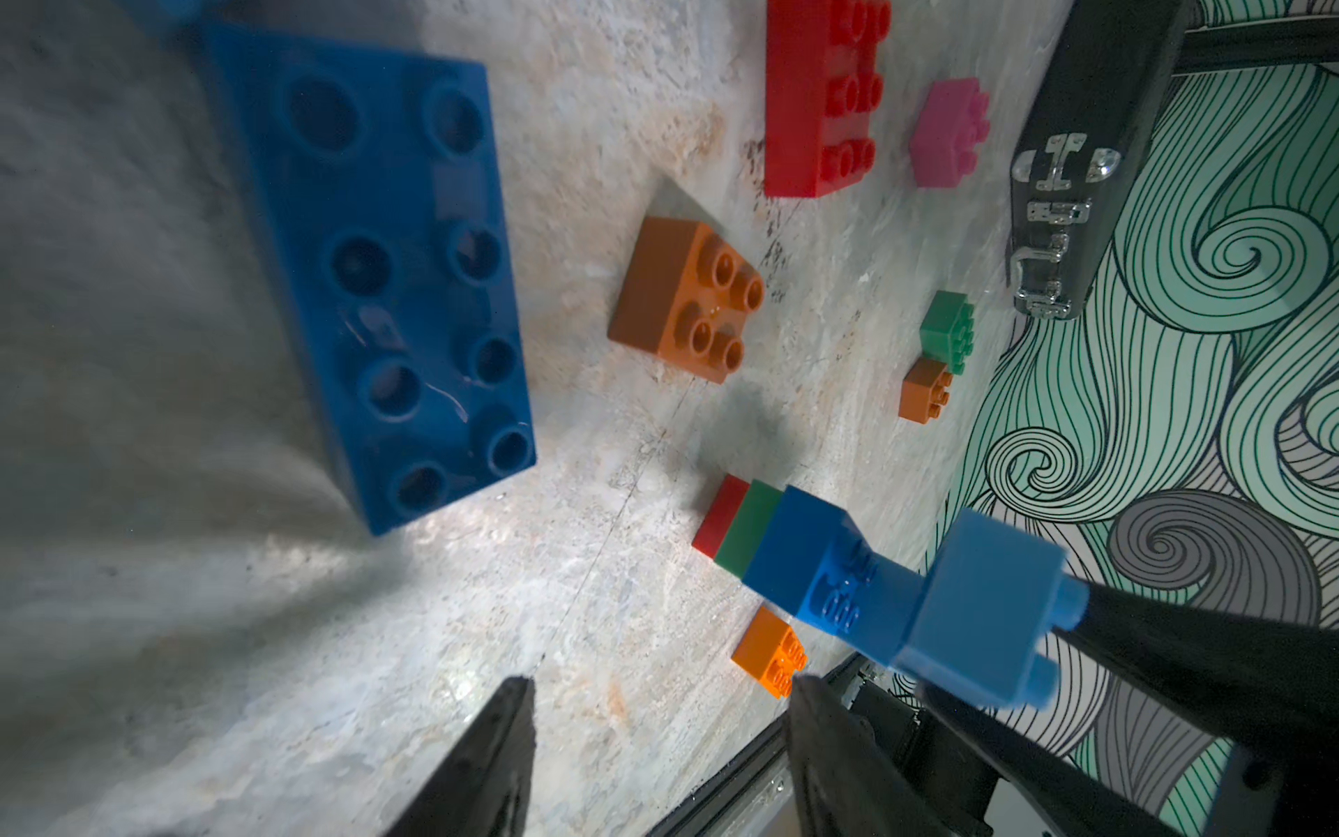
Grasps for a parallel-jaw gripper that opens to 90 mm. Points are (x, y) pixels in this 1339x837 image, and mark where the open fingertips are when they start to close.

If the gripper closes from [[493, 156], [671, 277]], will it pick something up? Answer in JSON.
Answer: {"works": false, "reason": "finger_hits_object"}

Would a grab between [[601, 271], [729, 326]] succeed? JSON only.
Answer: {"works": true}

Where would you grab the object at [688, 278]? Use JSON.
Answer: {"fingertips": [[649, 127], [693, 421]]}

